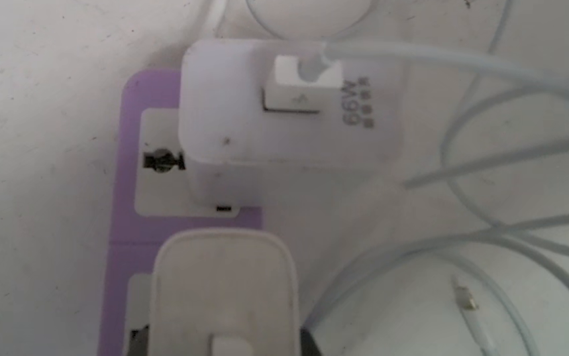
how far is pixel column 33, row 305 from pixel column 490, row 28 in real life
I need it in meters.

Roughly 0.215m

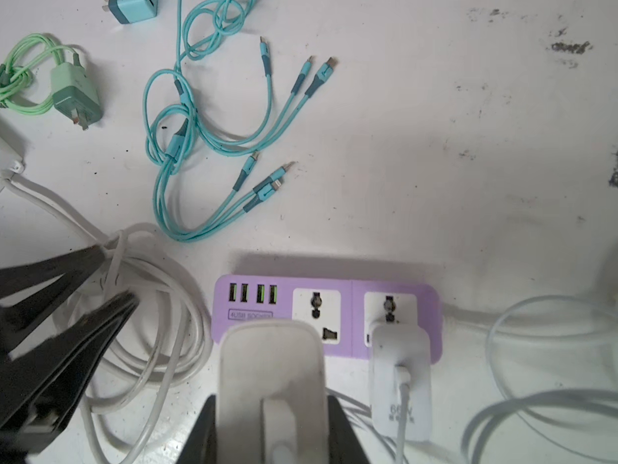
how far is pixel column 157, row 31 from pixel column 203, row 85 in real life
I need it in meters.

Roughly 0.095m

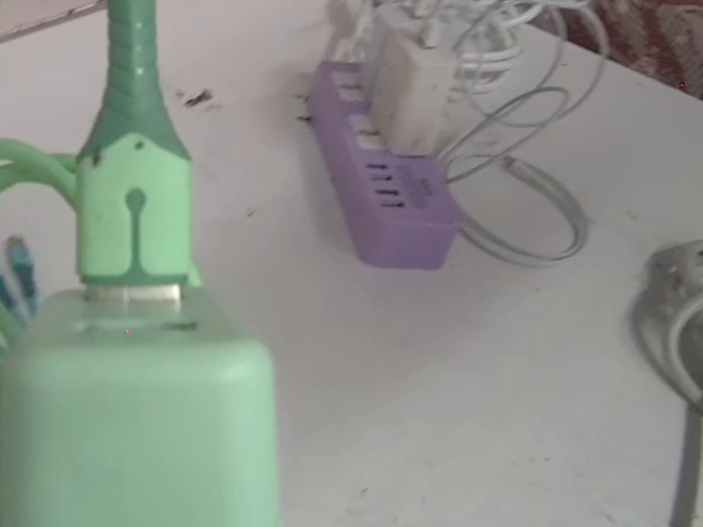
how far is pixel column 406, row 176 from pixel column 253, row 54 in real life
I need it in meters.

Roughly 0.188m

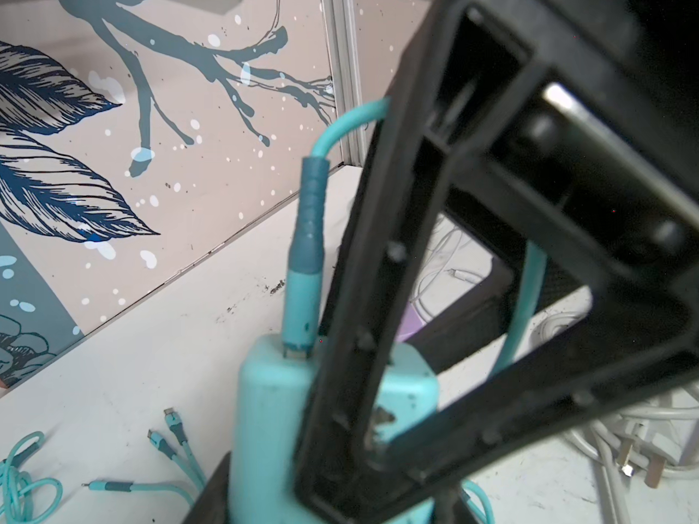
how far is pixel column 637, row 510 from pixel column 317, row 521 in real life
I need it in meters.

Roughly 0.267m

